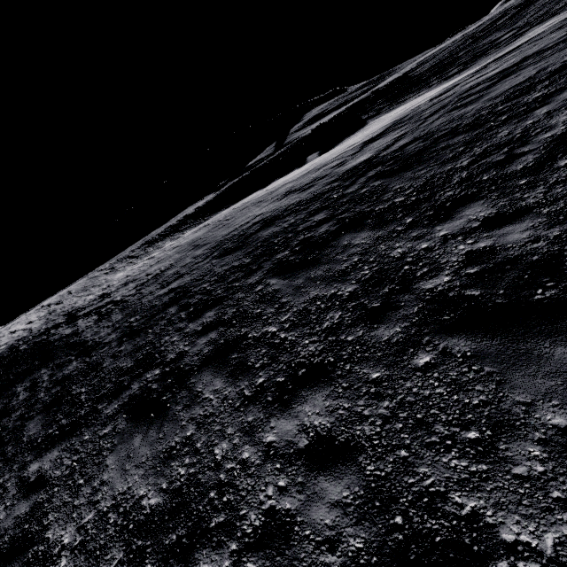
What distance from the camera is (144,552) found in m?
3.23

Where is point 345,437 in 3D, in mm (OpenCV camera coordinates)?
(665, 1660, 3062)

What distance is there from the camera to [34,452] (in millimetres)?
6191

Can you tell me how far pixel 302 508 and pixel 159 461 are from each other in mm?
2506

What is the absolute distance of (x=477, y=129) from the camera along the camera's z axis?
23.3ft

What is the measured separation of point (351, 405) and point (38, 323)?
2088cm

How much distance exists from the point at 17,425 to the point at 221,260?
7207 millimetres

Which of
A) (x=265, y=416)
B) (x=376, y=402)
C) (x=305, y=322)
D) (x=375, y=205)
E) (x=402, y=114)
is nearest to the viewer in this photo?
(x=376, y=402)

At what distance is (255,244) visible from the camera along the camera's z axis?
29.9ft

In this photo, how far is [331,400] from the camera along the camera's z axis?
137 inches

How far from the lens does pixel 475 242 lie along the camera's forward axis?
4.18 meters

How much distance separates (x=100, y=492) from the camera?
4.31 m

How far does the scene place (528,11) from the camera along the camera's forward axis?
24047 mm

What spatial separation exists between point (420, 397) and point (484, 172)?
482 cm

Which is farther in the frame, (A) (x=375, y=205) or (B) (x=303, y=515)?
(A) (x=375, y=205)

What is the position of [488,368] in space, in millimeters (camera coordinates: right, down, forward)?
(2047, 853, 2830)

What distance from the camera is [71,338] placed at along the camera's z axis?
38.2ft

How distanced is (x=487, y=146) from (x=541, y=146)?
3.95 feet

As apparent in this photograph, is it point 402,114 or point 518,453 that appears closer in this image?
point 518,453

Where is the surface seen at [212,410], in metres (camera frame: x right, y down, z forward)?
(-1.11, 1.98, 4.41)

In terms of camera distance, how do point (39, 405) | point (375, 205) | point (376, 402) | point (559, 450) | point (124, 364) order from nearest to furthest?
point (559, 450), point (376, 402), point (375, 205), point (124, 364), point (39, 405)

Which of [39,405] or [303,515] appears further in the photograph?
[39,405]

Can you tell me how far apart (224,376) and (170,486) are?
1.64m
